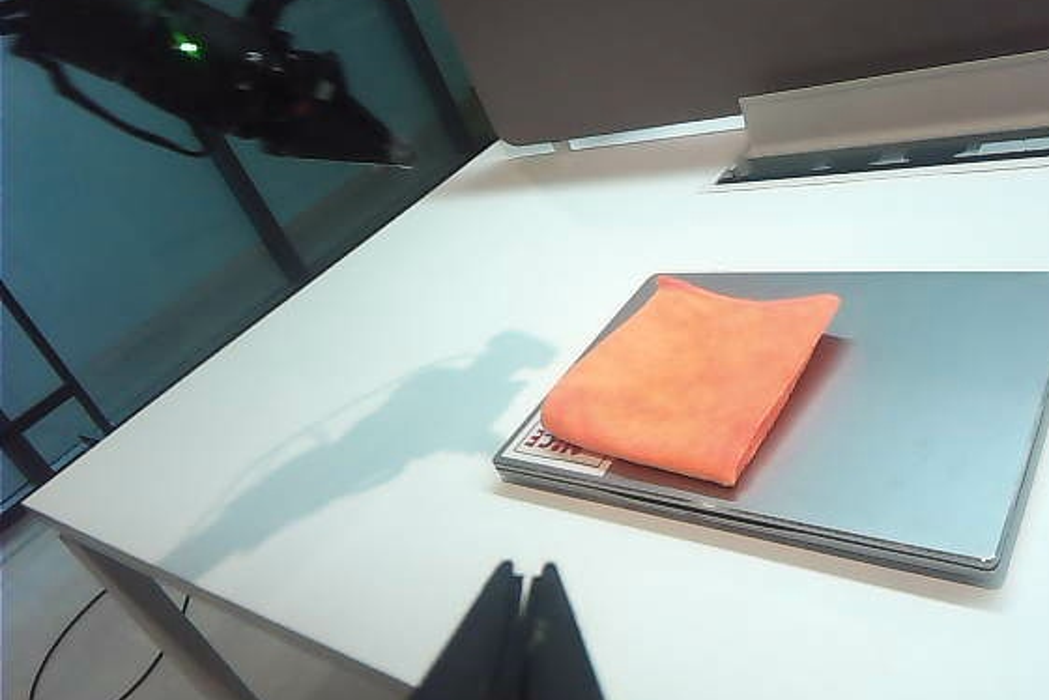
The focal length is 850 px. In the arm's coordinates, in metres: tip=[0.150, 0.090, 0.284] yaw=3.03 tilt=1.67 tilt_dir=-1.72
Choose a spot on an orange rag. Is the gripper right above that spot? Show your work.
Orange rag: at (687, 384)
Where the gripper would land: below the picture
Gap right in the picture ≈ -0.025 m
Gap up in the picture ≈ 0.388 m
Picture right, in the arm's axes = (cos(yaw), sin(yaw)) = (cos(3.03), sin(3.03)) = (-0.994, 0.111)
Picture up, in the arm's axes = (-sin(yaw), cos(yaw)) = (-0.111, -0.994)
Move = gap right · picture right + gap up · picture up = -0.025 · (-0.994, 0.111) + 0.388 · (-0.111, -0.994) = (-0.018, -0.388) m
Target = tip + move = (0.150, 0.090) + (-0.018, -0.388) = (0.132, -0.298) m
Length of the move = √((-0.018)² + (-0.388)²) = 0.388 m
Lined up (within 0.02 m)? 0.388 ≥ 0.02, so no
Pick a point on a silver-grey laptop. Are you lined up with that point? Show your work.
Silver-grey laptop: at (900, 453)
Where the gripper would land: below the picture
Gap right in the picture ≈ 0.080 m
Gap up in the picture ≈ 0.295 m
Picture right, in the arm's axes = (cos(yaw), sin(yaw)) = (cos(3.03), sin(3.03)) = (-0.994, 0.111)
Picture up, in the arm's axes = (-sin(yaw), cos(yaw)) = (-0.111, -0.994)
Move = gap right · picture right + gap up · picture up = 0.080 · (-0.994, 0.111) + 0.295 · (-0.111, -0.994) = (-0.112, -0.284) m
Target = tip + move = (0.150, 0.090) + (-0.112, -0.284) = (0.038, -0.194) m
Length of the move = √((-0.112)² + (-0.284)²) = 0.305 m
Lined up (within 0.02 m)? 0.305 ≥ 0.02, so no
